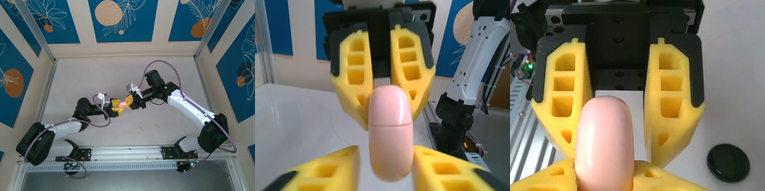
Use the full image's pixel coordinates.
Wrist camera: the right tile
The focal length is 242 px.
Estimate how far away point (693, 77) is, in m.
0.114
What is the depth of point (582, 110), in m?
0.085
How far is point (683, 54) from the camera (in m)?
0.120
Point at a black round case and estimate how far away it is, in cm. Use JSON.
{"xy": [728, 162], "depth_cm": 29.5}
